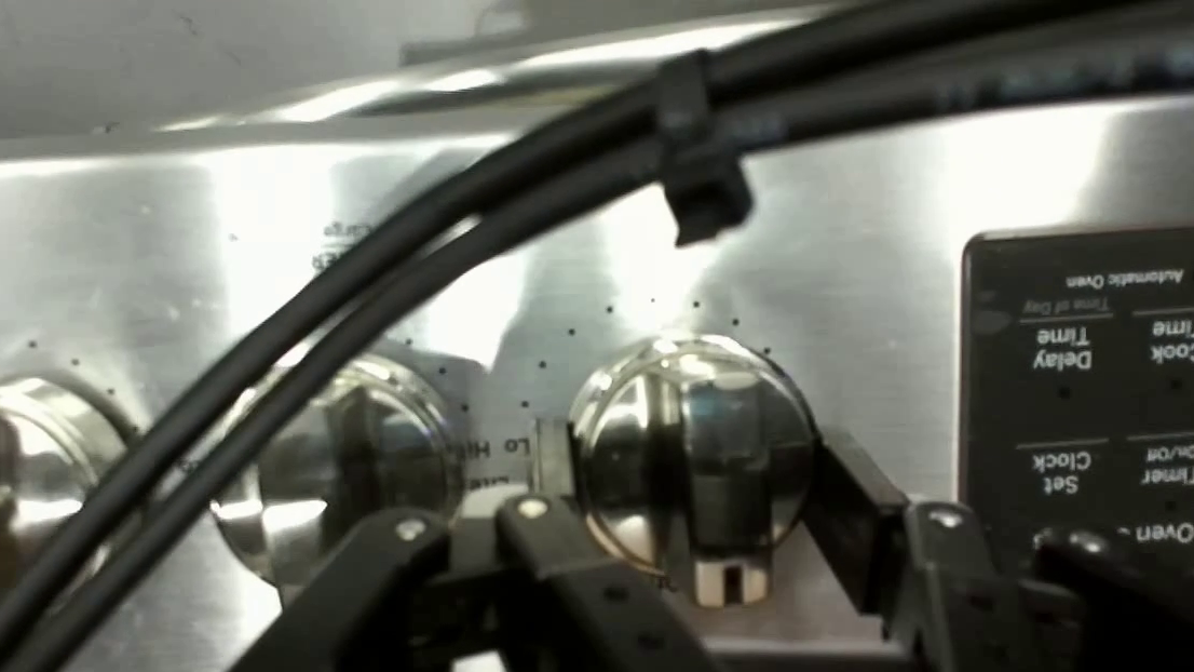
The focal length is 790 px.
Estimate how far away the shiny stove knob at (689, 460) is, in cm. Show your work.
Physical size ≈ 4.9 cm
Endpoints: (571, 411), (802, 508)
Size in the image = √((802 − 571)² + (508 − 411)²) = 251 px
Depth = focal length × physical size ÷ size in the image = 790 × 4.9 ÷ 251 = 15.4 cm
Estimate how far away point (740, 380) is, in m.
0.145
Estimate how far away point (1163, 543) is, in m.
0.183
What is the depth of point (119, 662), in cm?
18.1
